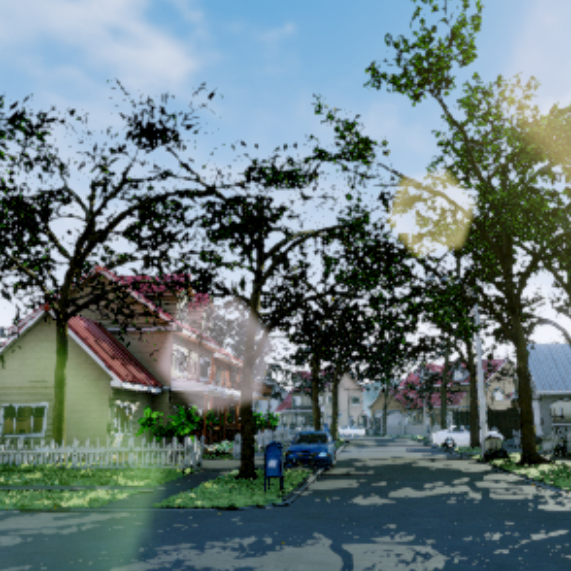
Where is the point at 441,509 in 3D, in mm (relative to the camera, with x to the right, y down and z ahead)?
(3311, 4688, 12788)

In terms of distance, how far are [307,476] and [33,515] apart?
32.0 feet

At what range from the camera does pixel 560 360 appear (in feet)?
132

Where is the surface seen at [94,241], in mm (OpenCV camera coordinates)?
(-7533, -1740, 25744)

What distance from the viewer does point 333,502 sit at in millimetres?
14444

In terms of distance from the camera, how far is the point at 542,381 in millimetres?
38504

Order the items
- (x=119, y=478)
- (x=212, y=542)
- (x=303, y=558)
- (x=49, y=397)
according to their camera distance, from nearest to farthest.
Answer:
(x=303, y=558)
(x=212, y=542)
(x=119, y=478)
(x=49, y=397)

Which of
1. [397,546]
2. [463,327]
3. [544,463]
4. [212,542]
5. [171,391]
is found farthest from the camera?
[171,391]

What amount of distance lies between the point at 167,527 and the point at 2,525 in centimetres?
323

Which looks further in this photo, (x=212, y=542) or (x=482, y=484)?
(x=482, y=484)

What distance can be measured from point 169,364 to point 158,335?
5.38 ft

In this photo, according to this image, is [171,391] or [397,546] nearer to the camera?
[397,546]

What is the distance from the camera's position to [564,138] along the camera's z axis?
74.4ft

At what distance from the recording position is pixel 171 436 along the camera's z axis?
23209 mm

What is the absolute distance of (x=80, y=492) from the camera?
53.3 ft

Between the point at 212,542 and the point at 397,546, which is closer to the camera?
the point at 397,546

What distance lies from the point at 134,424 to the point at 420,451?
17327 mm

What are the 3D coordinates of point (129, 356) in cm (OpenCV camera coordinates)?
(-756, 353, 3169)

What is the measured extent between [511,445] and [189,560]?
119 ft

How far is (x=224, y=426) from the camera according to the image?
117ft

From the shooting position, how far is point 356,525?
11.1 m

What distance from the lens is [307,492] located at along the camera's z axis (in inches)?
656

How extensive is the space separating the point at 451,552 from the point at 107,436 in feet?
67.8
